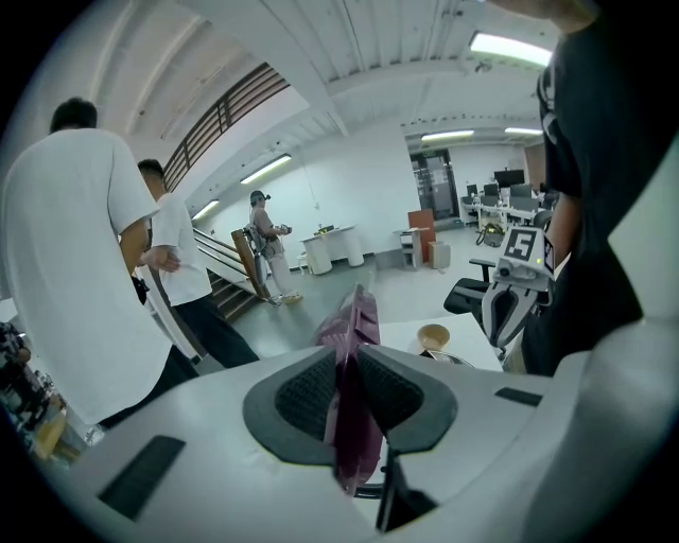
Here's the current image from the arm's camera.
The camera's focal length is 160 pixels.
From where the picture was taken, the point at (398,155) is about 237 cm away.
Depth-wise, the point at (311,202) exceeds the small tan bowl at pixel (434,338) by 252 cm.
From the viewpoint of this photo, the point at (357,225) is 287 cm away.
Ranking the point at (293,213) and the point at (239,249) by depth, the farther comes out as the point at (293,213).
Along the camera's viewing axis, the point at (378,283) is 250 cm out.
